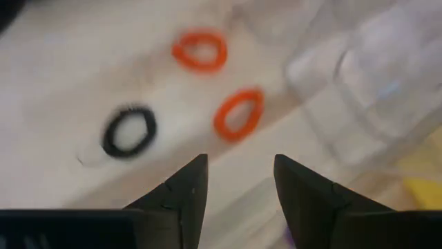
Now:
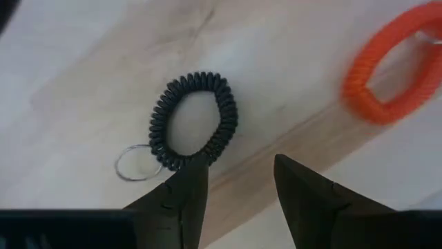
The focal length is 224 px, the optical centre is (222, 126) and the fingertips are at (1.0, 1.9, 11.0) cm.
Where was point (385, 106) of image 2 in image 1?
[233, 134]
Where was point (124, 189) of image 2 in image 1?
[80, 172]
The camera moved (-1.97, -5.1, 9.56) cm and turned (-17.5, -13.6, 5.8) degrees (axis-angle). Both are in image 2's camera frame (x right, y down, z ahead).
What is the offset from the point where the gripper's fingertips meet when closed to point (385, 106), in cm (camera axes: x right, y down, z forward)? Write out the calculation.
In image 1: (233, 134)
Lens distortion: small
Corrected for the turn = (233, 134) rotated by (17.5, 13.6, -5.8) degrees = (287, 59)
Disparity in x = 287 - 385 = -98 px
Pixels from centre = 287 - 222 = 65 px
Depth = (focal length * move right - pixels from centre * move ahead) / disparity = (224 * (-1.97) - 65 * 9.56) / (-98) = (-441.28 - 621.4) / (-98) = -1062.68 / (-98) = 10.8 cm
Right of the camera = (x - centre x) * depth / focal length = (385 - 222) * 10.8 / 224 = 7.9 cm
Down from the camera = (y - centre y) * depth / focal length = (106 - 126) * 10.8 / 224 = -1.0 cm
Offset = (right, down, depth) - fingertips = (7.9, -1.0, 10.8) - (1.0, 1.9, 11.0) = (6.9, -2.9, -0.2) cm
If I closed now, would that point be between the fingertips? no
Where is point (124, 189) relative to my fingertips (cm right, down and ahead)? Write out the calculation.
In image 1: (80, 172)
Lens distortion: small
Corrected for the turn = (80, 172) rotated by (17.5, 13.6, -5.8) degrees = (149, 111)
Disparity in y = 111 - 189 = -78 px
Pixels from centre = 111 - 126 = -15 px
Depth = (focal length * move down - pixels from centre * move ahead) / disparity = (224 * (-5.1) - (-15) * 9.56) / (-78) = (-1142.4 - (-143.4)) / (-78) = -999 / (-78) = 12.8 cm
Right of the camera = (x - centre x) * depth / focal length = (124 - 222) * 12.8 / 224 = -5.6 cm
Down from the camera = (y - centre y) * depth / focal length = (189 - 126) * 12.8 / 224 = 3.6 cm
Offset = (right, down, depth) - fingertips = (-5.6, 3.6, 12.8) - (1.0, 1.9, 11.0) = (-6.6, 1.7, 1.8) cm
If I closed now, would that point be between the fingertips? no
